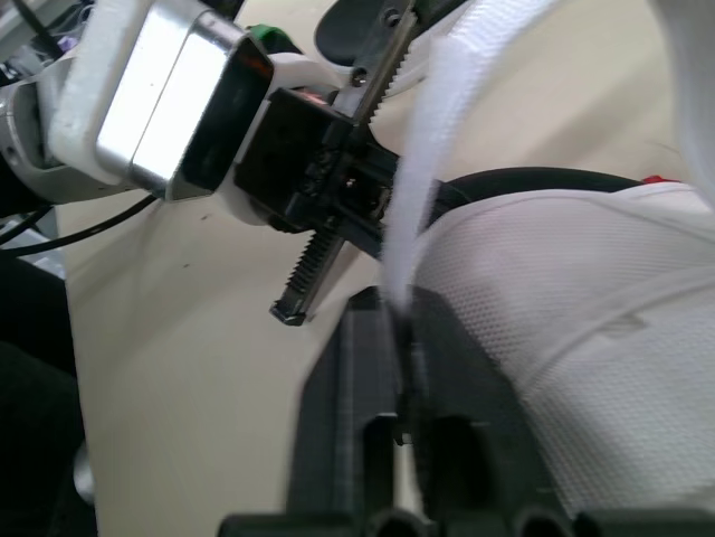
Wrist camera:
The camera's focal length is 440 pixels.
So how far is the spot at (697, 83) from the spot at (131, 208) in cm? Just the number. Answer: 29.0
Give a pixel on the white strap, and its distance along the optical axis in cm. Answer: (429, 168), 7.0 cm
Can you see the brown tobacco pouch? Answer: No.
